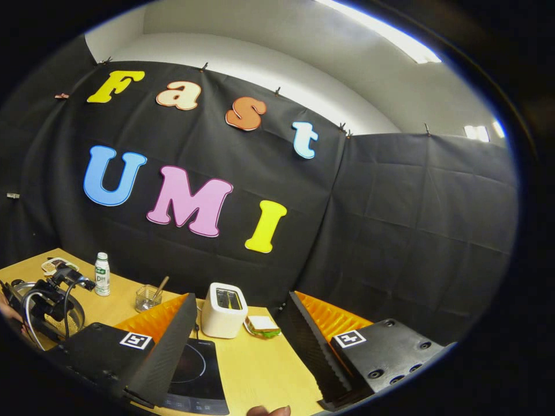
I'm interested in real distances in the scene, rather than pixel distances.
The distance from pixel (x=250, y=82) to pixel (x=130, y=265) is 142.4 cm.
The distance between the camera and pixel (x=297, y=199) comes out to 107.1 cm.
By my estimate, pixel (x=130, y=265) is 68.9 cm from the camera.
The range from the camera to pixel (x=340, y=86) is 177.9 cm.
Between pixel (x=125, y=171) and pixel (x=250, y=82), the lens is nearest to pixel (x=125, y=171).
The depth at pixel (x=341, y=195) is 111.7 cm.
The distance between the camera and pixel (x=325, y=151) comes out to 115.9 cm.
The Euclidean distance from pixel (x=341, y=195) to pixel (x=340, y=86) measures 183.2 cm.
